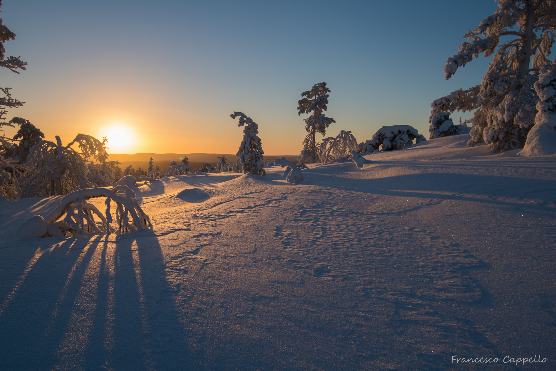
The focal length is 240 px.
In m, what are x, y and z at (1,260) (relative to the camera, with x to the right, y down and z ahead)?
(-3.27, 0.89, 2.80)

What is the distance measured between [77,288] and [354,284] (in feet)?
8.88

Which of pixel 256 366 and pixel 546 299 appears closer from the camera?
pixel 256 366

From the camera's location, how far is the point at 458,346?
175 centimetres

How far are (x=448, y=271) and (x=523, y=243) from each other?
120 centimetres

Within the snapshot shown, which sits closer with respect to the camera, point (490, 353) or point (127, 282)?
point (490, 353)

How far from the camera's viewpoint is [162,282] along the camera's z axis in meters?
2.45

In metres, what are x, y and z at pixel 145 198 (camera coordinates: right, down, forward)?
(-4.65, 0.44, 8.36)

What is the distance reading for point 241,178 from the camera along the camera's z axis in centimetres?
902

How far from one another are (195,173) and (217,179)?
176 inches

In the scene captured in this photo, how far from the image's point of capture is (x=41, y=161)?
9.73 metres

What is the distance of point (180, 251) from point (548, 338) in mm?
3666

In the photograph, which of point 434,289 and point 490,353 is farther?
point 434,289

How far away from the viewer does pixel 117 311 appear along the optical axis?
1.99 meters

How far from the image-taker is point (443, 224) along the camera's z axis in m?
3.76

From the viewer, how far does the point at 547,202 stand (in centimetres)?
378

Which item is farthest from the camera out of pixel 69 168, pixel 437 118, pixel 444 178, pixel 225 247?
pixel 437 118

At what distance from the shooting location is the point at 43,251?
307cm

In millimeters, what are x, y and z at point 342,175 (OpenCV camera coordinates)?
(2276, -371, 8414)

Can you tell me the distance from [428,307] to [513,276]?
1109mm

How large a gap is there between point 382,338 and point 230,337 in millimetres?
1154

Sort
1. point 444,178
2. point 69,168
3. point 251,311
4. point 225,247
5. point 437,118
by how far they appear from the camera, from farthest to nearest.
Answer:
point 437,118, point 69,168, point 444,178, point 225,247, point 251,311

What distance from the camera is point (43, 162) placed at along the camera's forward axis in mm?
9758
